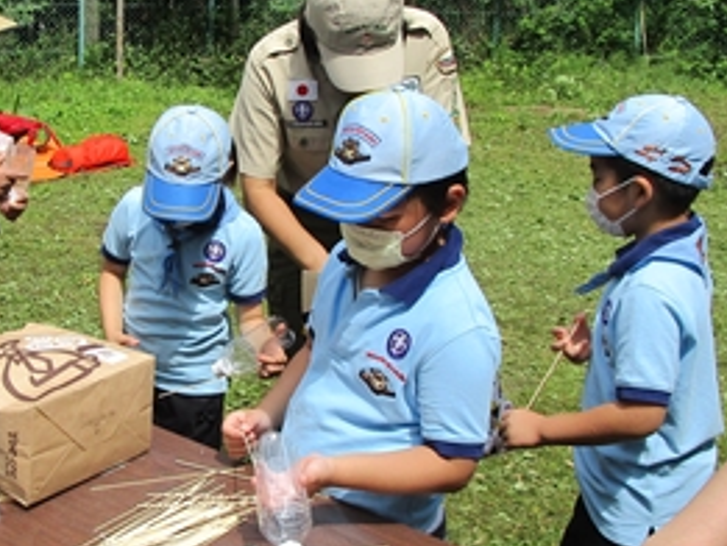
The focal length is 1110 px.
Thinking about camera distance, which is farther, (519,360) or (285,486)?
(519,360)

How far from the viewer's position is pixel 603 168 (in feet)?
10.2

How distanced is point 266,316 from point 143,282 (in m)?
0.52

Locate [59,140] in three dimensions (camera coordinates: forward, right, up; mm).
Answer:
(11977, -3361, 1478)

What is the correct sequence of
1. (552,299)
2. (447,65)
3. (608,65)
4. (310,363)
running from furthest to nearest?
(608,65), (552,299), (447,65), (310,363)

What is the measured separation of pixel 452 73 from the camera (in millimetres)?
4263

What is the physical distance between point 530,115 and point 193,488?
1339 cm

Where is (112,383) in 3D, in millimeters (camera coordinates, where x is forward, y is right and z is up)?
(2721, -624, -276)

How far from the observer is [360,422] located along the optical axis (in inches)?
106

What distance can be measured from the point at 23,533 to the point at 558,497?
309 centimetres

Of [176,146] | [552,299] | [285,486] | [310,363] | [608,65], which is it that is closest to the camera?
[285,486]

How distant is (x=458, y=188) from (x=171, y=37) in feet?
50.9

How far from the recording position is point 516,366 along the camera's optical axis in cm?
660

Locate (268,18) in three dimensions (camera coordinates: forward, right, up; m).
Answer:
(17.59, -1.51, 4.05)

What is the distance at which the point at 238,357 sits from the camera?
3698 millimetres

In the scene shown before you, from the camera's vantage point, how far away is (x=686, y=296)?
292 centimetres

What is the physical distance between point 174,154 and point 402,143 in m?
1.20

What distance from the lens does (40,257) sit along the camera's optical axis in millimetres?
8029

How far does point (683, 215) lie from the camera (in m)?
3.09

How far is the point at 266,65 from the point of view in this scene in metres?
4.08

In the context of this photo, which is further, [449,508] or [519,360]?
[519,360]

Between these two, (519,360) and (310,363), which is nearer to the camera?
(310,363)

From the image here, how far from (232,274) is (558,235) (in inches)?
241
